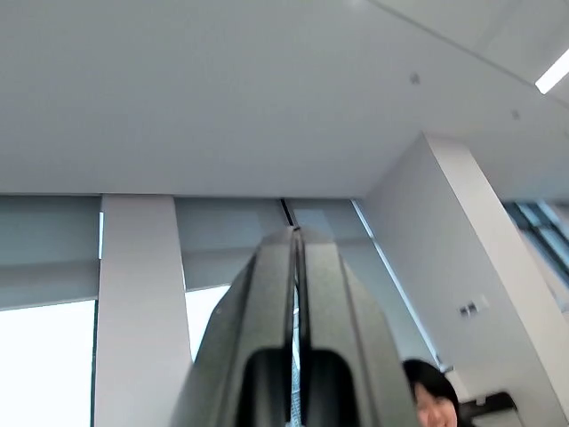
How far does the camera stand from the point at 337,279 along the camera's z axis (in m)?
0.066

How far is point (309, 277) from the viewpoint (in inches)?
2.64

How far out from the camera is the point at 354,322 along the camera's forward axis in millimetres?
59

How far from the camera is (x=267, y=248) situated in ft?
0.249

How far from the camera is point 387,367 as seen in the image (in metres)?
0.053

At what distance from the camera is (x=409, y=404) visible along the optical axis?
0.048m

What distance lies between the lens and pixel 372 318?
0.060 m

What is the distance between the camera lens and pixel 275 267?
0.070 m

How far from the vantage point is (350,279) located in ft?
0.219
